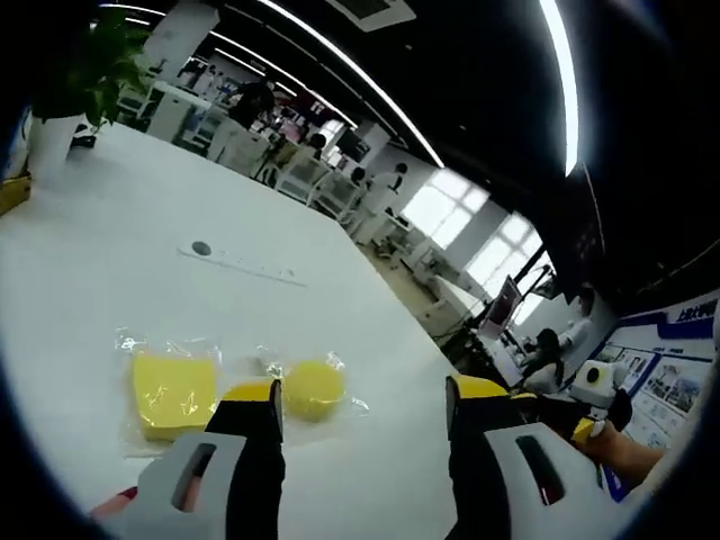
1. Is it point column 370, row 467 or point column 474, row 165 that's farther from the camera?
Point column 474, row 165.
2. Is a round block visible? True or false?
True.
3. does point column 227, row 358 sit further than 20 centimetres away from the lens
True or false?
True.
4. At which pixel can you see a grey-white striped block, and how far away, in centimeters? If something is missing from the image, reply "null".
null
